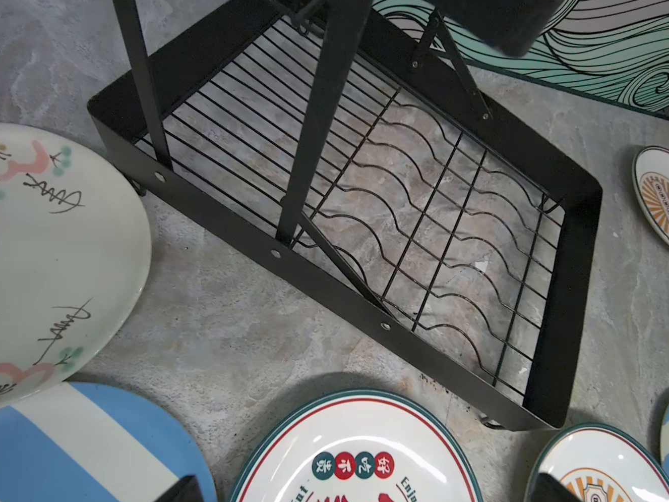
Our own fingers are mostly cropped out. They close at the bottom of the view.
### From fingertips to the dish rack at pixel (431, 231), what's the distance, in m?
Approximately 0.293 m

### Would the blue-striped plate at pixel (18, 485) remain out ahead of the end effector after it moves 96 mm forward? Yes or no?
No

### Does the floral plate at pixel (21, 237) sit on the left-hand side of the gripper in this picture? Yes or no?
Yes

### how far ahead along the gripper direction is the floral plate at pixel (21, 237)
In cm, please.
Approximately 17.8 cm

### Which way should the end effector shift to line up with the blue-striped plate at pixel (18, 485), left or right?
Left

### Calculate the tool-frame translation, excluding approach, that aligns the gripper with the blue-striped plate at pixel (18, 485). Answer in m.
Left by 0.210 m; down by 0.102 m

